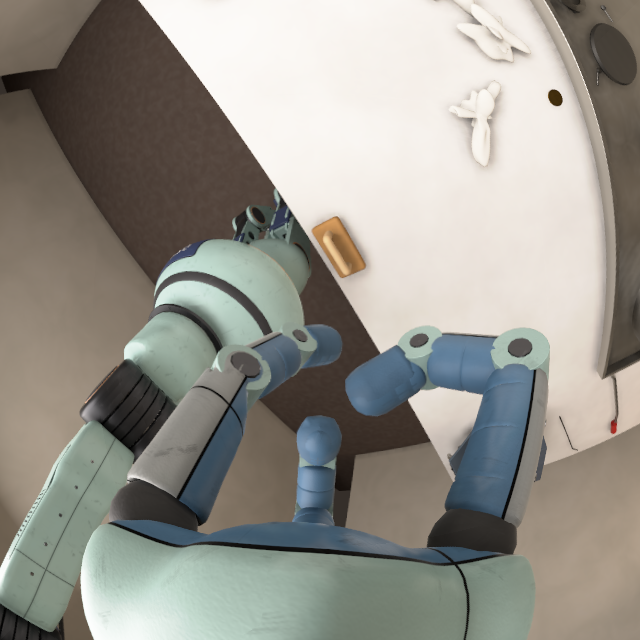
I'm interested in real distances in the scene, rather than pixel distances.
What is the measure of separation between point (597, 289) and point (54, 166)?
2.72 metres

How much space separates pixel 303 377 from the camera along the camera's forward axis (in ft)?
6.60

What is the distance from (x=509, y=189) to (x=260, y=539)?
0.63m

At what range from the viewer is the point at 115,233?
154.0cm

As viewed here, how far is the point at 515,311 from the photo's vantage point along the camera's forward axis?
602 mm

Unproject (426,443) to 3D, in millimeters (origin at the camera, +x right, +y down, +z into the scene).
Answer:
(944, 1095, 2284)

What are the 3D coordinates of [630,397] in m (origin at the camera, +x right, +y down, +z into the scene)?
(1.322, 0.330, 0.681)

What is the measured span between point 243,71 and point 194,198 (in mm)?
1083

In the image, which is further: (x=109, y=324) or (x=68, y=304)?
(x=109, y=324)

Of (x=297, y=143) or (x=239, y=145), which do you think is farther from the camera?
(x=239, y=145)

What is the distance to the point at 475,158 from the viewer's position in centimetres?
41.0

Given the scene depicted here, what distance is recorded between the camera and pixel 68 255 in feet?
3.96

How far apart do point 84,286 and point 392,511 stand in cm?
270.1

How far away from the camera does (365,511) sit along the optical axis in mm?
2059

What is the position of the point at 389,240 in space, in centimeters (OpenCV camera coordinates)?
(14.4, -16.4, 57.0)

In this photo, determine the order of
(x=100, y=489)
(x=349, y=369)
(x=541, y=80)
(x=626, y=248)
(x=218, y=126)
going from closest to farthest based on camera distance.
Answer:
(x=100, y=489) < (x=541, y=80) < (x=626, y=248) < (x=218, y=126) < (x=349, y=369)

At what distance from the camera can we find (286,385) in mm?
2103

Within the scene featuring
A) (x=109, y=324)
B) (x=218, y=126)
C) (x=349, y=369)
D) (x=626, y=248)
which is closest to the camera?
(x=626, y=248)

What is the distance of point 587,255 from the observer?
1.530 ft

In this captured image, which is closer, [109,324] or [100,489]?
[100,489]

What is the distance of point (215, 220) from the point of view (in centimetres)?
139.8

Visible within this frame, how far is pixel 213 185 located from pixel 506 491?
1537 millimetres

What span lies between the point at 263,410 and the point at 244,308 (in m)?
2.01
